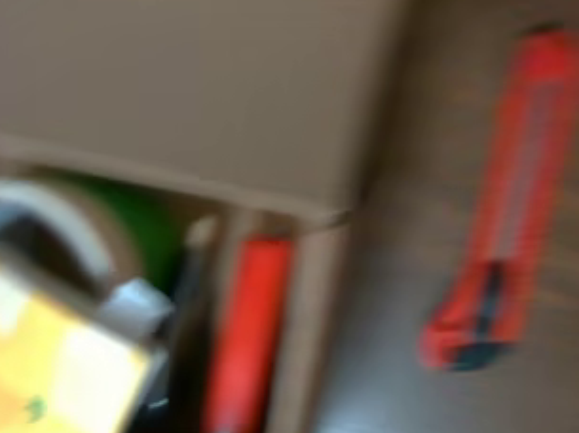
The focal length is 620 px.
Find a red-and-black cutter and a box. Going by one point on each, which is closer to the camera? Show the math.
Red-and-black cutter: pixel (475, 325), depth ≈ 26.9 cm
Box: pixel (158, 63), depth ≈ 21.2 cm
Compare the depths: 21.2 < 26.9
Answer: box
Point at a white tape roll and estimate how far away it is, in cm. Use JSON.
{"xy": [44, 202], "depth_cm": 22.1}
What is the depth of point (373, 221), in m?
0.28
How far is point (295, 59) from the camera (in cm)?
21.3
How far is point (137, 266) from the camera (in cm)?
23.8
